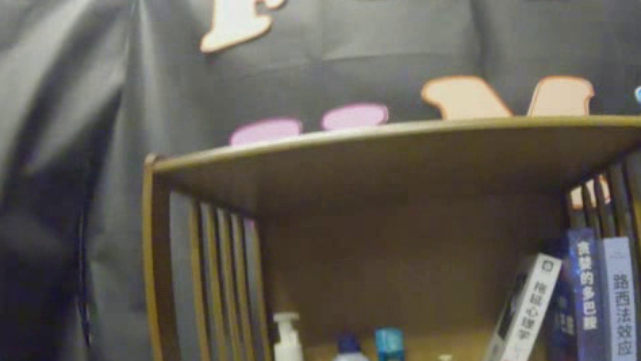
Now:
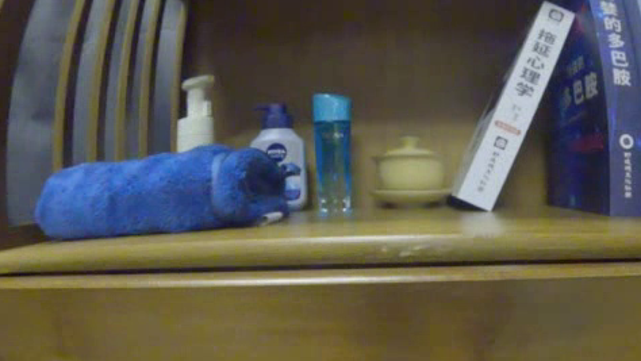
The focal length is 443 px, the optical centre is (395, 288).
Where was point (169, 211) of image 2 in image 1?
out of view
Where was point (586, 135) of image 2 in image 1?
[567, 355]
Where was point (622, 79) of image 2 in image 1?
[590, 324]
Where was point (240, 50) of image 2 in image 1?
[305, 268]
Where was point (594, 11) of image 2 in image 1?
[574, 265]
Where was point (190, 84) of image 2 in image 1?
[280, 318]
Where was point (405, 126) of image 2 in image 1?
[439, 338]
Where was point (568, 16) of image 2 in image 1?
[556, 265]
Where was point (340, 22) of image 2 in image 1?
[382, 247]
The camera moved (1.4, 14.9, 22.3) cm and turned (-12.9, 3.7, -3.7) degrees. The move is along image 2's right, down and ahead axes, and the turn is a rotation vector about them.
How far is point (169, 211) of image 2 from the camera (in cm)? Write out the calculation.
In image 1: out of view, so can't triangulate
Depth by eye ≈ 24.4 cm
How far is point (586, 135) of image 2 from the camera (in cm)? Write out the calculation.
In image 1: (567, 355)
Lens distortion: too large to triangulate
Depth by eye ≈ 35.9 cm
